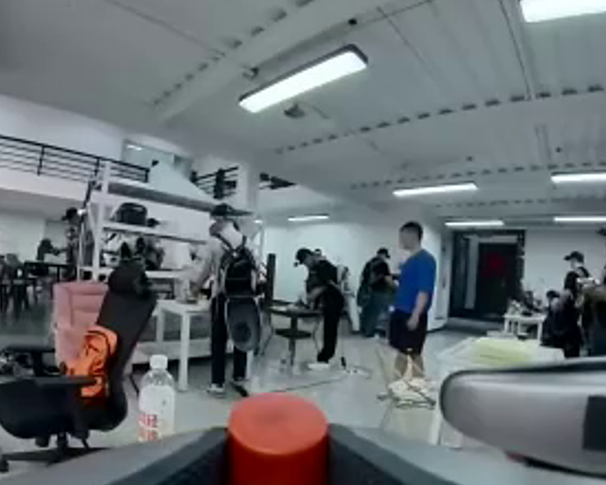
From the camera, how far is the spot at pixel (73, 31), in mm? 2070
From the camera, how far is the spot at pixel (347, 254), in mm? 5272
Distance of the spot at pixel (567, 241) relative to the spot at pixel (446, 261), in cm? 223.8
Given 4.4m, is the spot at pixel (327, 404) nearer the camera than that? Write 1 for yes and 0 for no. 1
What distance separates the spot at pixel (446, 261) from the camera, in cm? 559.9
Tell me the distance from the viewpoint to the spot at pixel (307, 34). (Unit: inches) 79.6
